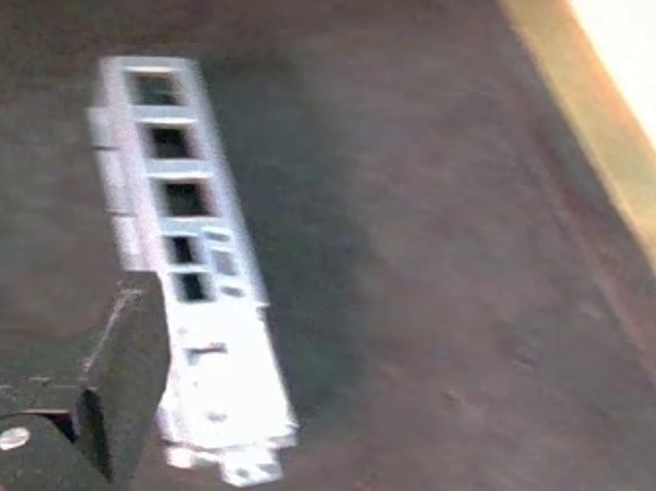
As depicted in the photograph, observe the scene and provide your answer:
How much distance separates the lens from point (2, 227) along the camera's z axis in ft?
0.81

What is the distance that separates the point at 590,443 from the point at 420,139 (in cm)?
12.8

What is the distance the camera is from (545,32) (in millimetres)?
372

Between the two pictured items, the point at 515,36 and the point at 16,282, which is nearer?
the point at 16,282

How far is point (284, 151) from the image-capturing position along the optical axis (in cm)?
29.8

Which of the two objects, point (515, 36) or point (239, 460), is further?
point (515, 36)

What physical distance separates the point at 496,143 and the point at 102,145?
154 mm

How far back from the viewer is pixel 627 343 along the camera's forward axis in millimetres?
326

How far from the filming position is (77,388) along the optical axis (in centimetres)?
12.3

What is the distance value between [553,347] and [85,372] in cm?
22.1

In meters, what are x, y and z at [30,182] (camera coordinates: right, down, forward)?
(-0.088, -0.018, 0.257)

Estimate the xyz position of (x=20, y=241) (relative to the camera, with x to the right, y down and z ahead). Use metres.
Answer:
(-0.088, -0.001, 0.249)

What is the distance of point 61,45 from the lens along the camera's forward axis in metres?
0.28

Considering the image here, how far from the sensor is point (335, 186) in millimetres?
301

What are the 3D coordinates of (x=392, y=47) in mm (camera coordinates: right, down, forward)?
(26, -78, 339)

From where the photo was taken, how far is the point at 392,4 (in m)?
0.35

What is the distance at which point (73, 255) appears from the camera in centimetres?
25.3

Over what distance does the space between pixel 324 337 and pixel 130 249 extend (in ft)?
0.22

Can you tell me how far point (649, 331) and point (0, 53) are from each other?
0.25 metres

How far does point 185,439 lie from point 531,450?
0.409 feet
